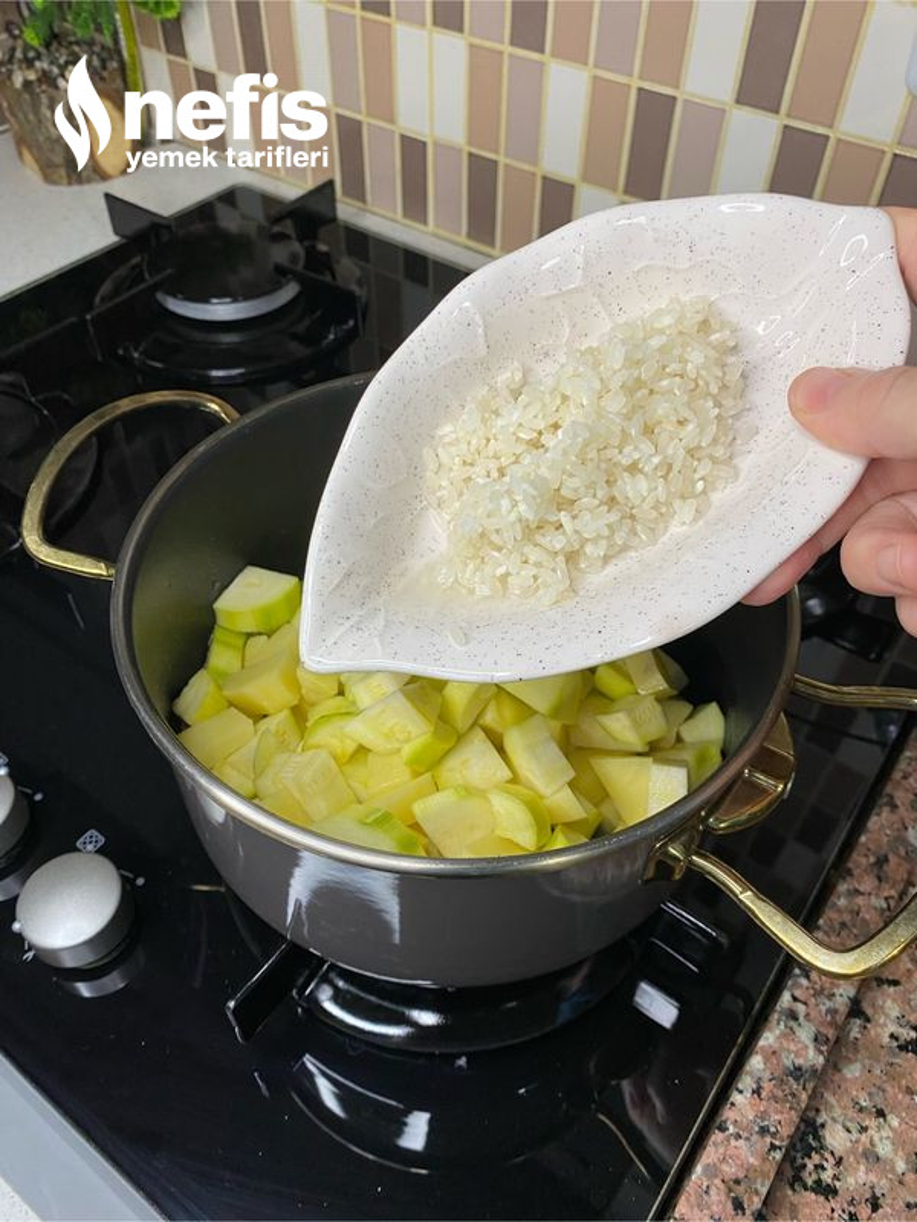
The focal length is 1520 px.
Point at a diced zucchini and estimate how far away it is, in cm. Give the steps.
Location: (372, 830)
Edge pixels: (323, 819), (422, 843)
Apparent span = √((422 - 323)² + (843 - 819)²) = 102 px
Physical span ≈ 3.4 cm
Distance from the camera = focal length × physical span / apparent span = 1520 × 3.4 / 102 = 50.7 cm
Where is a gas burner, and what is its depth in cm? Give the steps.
Location: (230, 292)
Edge pixels: (98, 295), (361, 286)
Apparent span = √((361 - 98)² + (295 - 286)²) = 263 px
Physical span ≈ 13.1 cm
Distance from the camera = focal length × physical span / apparent span = 1520 × 13.1 / 263 = 75.7 cm
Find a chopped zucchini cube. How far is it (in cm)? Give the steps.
Location: (259, 601)
Edge pixels: (214, 614), (300, 588)
Apparent span = √((300 - 214)² + (614 - 588)²) = 90 px
Physical span ≈ 3.5 cm
Distance from the camera = focal length × physical span / apparent span = 1520 × 3.5 / 90 = 59.1 cm
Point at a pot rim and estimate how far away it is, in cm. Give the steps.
Location: (355, 851)
Edge pixels: (110, 607), (685, 821)
Apparent span = √((685 - 110)² + (821 - 607)²) = 614 px
Physical span ≈ 18.5 cm
Distance from the camera = focal length × physical span / apparent span = 1520 × 18.5 / 614 = 45.8 cm
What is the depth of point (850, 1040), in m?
0.51
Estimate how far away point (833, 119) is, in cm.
62.6
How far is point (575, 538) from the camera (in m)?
0.52
